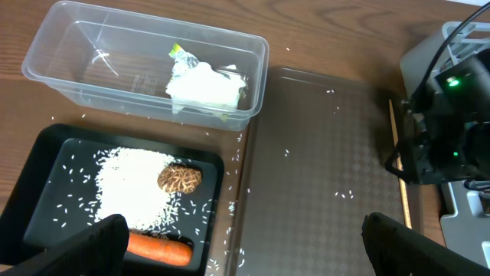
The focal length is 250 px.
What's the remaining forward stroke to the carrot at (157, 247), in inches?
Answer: 6.4 in more.
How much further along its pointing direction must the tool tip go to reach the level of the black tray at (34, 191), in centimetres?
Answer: That'd be 20.9 cm.
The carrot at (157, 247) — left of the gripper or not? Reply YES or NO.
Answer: YES.
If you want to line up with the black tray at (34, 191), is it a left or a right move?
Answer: Left!
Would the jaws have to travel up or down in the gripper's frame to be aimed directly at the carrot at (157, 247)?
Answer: Go down.
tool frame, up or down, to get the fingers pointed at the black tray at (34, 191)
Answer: It's down in the gripper's frame.
